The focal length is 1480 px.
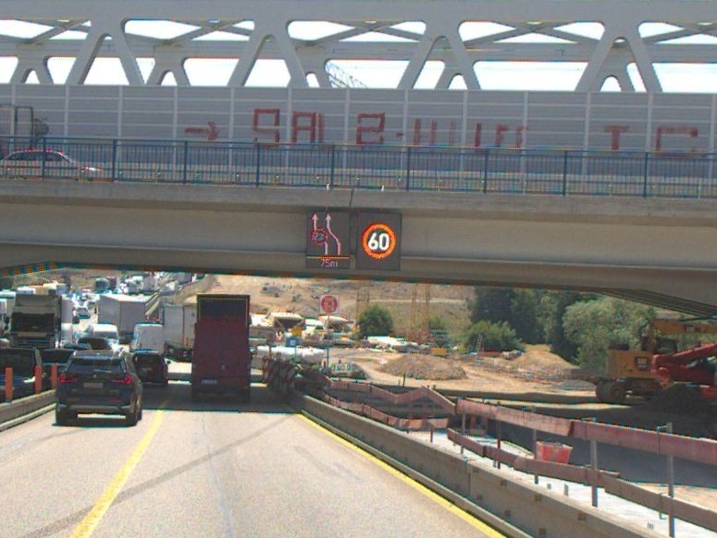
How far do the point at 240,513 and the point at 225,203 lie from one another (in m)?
31.3

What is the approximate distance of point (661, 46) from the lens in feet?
224

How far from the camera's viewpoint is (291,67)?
6023cm

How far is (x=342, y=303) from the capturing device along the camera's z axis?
44.4 metres

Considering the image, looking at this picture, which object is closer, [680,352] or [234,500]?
[234,500]

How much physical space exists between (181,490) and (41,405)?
2045 centimetres

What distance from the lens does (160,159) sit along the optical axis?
196ft

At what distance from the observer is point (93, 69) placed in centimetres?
6229

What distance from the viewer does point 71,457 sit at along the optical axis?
22.4 m

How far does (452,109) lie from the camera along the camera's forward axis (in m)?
58.3

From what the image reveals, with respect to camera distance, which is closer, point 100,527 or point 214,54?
point 100,527

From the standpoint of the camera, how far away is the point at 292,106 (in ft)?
194

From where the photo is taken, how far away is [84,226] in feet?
158

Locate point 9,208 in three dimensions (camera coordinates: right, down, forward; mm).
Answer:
(-11508, -1918, 48459)

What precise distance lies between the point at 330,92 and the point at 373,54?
37.5 feet

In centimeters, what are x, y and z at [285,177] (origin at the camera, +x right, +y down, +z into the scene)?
(-242, -287, 4892)

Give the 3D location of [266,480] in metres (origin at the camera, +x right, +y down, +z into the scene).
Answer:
(-1.18, 2.58, 18.88)

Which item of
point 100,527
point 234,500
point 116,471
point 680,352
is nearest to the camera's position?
point 100,527

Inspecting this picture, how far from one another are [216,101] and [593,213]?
66.6 ft

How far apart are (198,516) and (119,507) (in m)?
1.11

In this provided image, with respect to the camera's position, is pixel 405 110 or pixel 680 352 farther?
pixel 680 352

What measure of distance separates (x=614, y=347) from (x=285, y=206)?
3044cm

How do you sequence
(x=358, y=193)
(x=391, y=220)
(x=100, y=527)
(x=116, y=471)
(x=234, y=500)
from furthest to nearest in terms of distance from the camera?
(x=358, y=193)
(x=391, y=220)
(x=116, y=471)
(x=234, y=500)
(x=100, y=527)
